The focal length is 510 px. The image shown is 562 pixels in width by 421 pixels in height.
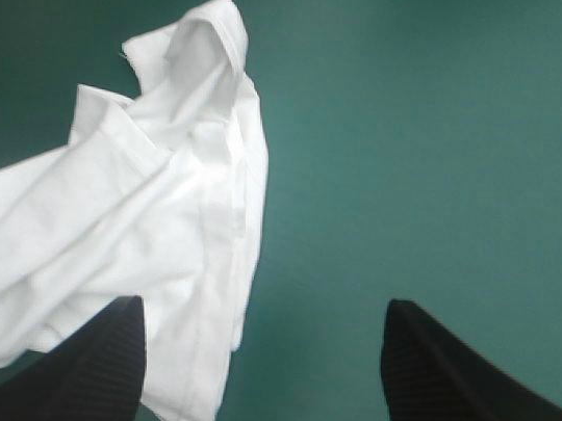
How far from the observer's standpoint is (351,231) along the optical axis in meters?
0.369

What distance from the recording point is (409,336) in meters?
0.105

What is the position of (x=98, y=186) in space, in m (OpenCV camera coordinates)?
(-0.130, -0.017, 0.362)

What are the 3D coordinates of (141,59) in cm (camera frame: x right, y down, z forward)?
(-10.6, -11.4, 38.3)

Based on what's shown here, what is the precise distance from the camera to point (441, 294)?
36.2 centimetres

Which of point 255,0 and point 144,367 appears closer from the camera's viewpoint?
point 144,367

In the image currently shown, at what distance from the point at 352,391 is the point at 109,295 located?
0.571ft

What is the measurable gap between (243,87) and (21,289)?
212 mm

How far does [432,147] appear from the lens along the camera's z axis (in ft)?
1.266

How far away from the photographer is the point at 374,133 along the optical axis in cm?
38.6

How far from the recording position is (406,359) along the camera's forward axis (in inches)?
4.23

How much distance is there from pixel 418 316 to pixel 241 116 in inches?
11.57

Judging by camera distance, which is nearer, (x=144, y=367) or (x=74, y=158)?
(x=144, y=367)

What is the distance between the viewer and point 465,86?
1.307 feet

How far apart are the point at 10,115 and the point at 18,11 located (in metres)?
0.088

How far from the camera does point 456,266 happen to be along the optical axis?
0.367 m

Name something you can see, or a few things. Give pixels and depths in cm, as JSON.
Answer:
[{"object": "T-shirt", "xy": [136, 213], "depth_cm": 36.0}]
